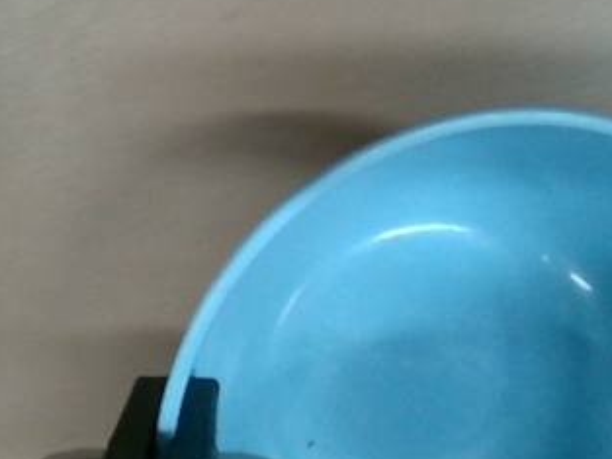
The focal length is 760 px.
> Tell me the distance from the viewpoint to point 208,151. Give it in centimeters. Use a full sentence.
Point 208,151 is at a depth of 18.7 centimeters.
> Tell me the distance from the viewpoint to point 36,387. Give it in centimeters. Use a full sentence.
Point 36,387 is at a depth of 19.5 centimeters.
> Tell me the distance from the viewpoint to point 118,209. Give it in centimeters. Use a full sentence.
Point 118,209 is at a depth of 18.8 centimeters.
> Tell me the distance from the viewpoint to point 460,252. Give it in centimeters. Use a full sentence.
Point 460,252 is at a depth of 18.7 centimeters.
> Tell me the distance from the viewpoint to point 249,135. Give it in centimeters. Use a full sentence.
Point 249,135 is at a depth of 18.7 centimeters.
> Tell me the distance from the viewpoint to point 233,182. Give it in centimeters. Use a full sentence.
Point 233,182 is at a depth of 18.9 centimeters.
